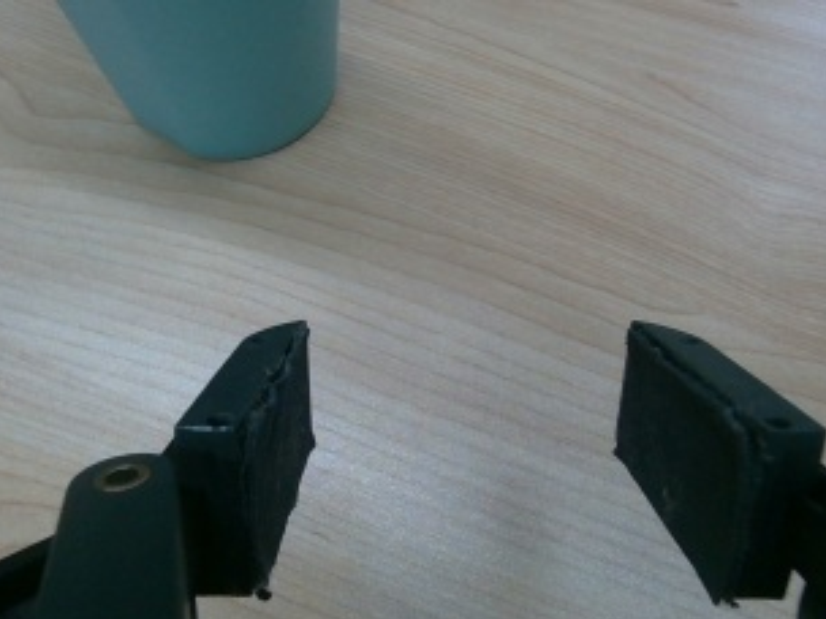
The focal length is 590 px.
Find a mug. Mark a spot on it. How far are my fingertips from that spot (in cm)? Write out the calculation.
Where the fingertips would meet: pixel (461, 359), depth ≈ 11.2 cm
Mug: pixel (218, 66), depth ≈ 15.6 cm
Forward = object depth - fingertip depth = 15.6 - 11.2 = 4.4 cm
Right of the fingertips ≈ -6.1 cm
Down from the fingertips ≈ -7.5 cm
Straight-line distance = √(forward² + right² + down²) = √(4.4² + (-6.1)² + (-7.5)²) = 10.6 cm
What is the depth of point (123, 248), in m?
0.172
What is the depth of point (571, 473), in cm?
14.5
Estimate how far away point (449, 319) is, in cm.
16.5
